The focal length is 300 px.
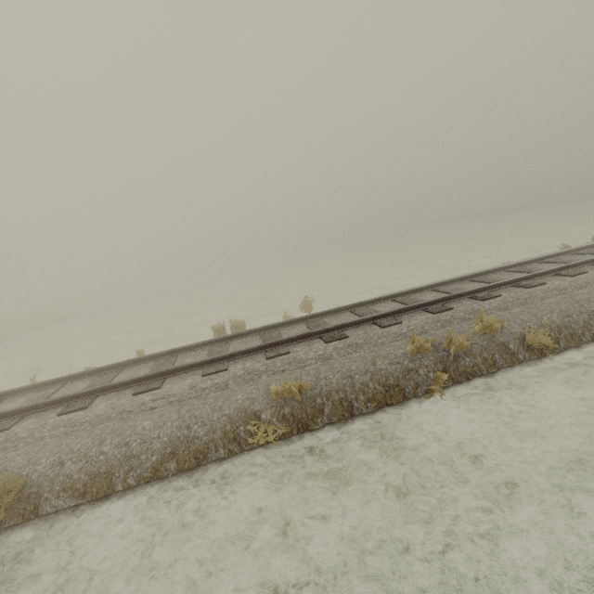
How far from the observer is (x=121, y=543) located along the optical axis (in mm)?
4188

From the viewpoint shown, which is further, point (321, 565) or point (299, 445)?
point (299, 445)

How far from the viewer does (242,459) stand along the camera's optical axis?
484 centimetres

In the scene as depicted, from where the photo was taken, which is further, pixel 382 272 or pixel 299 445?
pixel 382 272

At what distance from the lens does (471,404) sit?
544cm

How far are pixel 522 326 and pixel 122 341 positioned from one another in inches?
702

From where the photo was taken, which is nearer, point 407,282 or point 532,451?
point 532,451

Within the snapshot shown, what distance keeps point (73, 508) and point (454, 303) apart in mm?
8713

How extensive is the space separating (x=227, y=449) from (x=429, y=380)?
3774 millimetres

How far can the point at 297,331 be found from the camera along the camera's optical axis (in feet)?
26.7

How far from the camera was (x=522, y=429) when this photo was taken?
194 inches

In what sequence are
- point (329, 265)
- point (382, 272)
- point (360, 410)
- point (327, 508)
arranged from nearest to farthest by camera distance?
1. point (327, 508)
2. point (360, 410)
3. point (382, 272)
4. point (329, 265)

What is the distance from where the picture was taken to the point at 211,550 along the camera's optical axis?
3.96 m

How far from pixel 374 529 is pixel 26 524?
4.95 meters

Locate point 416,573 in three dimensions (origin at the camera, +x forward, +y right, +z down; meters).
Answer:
(3.25, 1.31, 3.02)

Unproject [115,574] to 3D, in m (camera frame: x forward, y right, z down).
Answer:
(3.89, -2.38, 3.63)

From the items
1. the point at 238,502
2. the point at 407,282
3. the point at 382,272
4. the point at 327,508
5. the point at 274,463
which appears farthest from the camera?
the point at 382,272

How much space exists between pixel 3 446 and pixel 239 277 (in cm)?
3080

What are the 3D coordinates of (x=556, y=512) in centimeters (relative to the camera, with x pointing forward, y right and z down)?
(357, 312, 259)

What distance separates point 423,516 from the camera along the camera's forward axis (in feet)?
12.6

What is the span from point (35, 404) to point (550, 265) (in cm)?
1443
